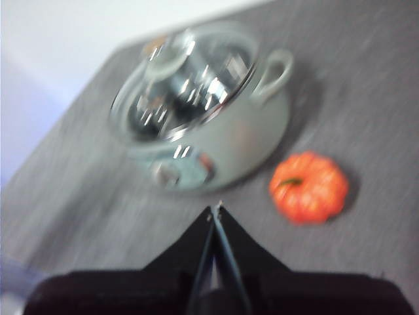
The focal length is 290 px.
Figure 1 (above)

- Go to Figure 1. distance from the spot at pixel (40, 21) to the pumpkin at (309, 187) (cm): 108.0
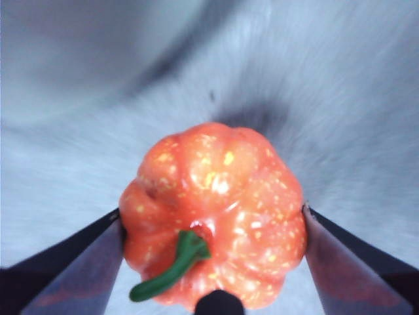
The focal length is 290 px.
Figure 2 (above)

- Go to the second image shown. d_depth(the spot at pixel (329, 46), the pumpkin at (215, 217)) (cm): 8.0
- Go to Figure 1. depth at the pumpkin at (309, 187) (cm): 31.7
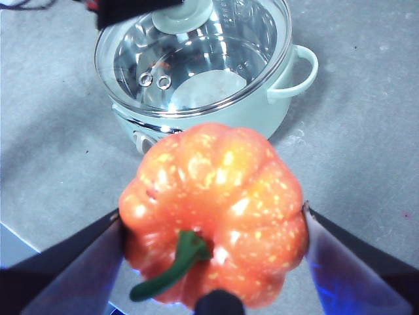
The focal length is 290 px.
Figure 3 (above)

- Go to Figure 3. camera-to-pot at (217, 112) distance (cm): 30.6
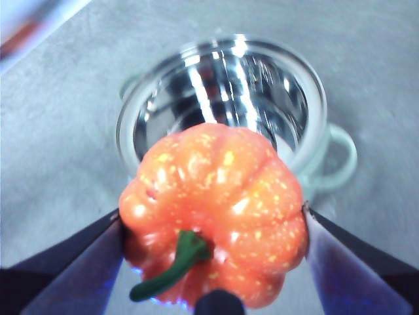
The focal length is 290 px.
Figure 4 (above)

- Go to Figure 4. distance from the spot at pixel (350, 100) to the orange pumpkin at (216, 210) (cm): 44.6
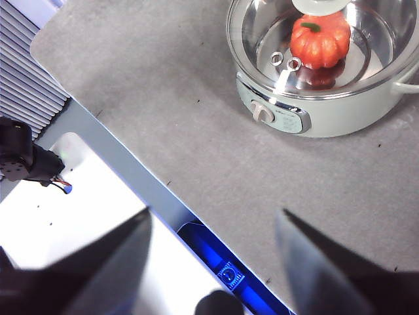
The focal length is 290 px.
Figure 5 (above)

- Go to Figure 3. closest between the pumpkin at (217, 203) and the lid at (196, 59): pumpkin
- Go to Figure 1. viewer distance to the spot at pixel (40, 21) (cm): 99.2
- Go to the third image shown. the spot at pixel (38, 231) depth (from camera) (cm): 42.7
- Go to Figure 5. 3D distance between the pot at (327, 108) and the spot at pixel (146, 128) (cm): 33.0
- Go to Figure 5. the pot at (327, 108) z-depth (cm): 34.5
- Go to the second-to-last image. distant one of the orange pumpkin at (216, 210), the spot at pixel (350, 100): spot at pixel (350, 100)
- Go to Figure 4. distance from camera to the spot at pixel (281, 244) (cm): 9.6
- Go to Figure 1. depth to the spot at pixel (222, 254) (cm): 10.1
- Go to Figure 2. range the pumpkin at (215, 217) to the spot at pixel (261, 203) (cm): 1.6
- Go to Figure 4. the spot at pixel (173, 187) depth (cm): 9.9
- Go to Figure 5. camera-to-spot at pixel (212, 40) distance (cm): 57.1
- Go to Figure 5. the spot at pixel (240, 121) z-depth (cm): 50.0
